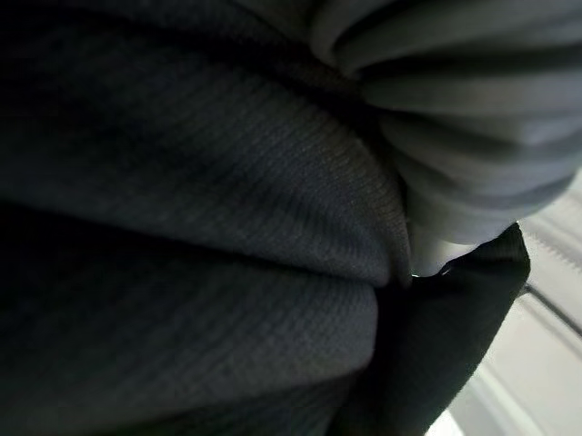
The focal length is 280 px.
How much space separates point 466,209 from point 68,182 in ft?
0.294

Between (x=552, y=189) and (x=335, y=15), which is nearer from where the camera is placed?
(x=335, y=15)

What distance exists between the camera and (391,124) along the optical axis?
2.73 inches

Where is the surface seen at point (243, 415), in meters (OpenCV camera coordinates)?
(-0.014, 0.043, 0.067)

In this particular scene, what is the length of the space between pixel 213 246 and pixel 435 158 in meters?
0.056

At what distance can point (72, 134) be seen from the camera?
2.00 inches

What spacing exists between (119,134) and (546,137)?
0.087 metres

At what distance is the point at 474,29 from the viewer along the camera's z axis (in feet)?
0.167

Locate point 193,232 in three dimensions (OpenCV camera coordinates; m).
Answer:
(-0.023, 0.000, 0.060)

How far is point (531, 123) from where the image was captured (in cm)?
6.0

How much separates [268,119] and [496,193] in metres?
0.061

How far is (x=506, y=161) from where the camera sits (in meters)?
0.065

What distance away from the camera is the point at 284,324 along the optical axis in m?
0.067

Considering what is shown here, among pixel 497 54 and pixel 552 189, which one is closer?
pixel 497 54

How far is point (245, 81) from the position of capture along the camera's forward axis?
66 millimetres

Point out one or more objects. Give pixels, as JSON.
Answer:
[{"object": "dark ribbed cloth", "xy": [181, 228]}]

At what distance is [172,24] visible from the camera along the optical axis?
0.059 m
